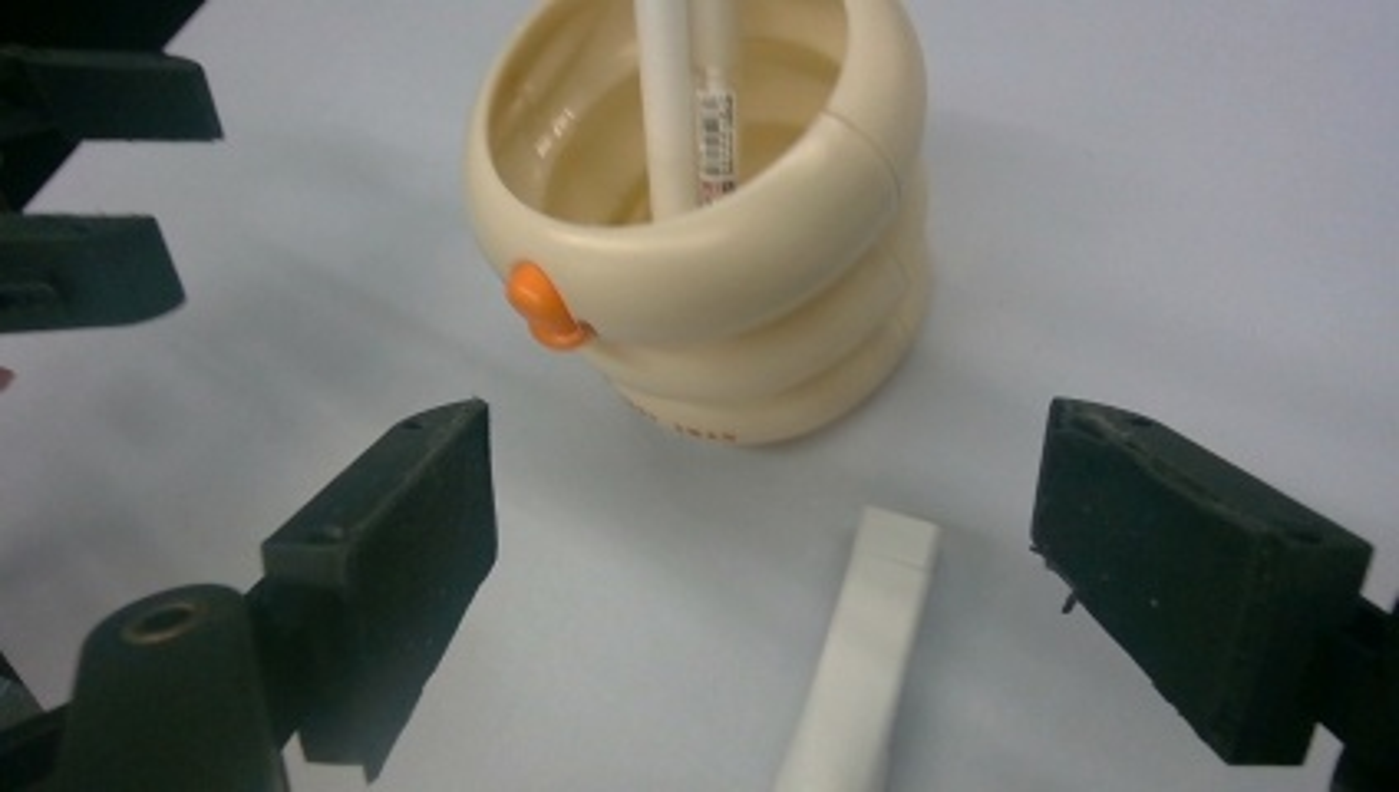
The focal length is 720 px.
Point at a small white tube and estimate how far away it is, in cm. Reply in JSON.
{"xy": [836, 754], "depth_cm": 15.8}
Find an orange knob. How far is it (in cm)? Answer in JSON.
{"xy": [532, 292], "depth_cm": 13.8}
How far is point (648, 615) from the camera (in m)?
0.204
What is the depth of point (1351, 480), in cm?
16.6
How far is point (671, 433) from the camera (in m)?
0.223
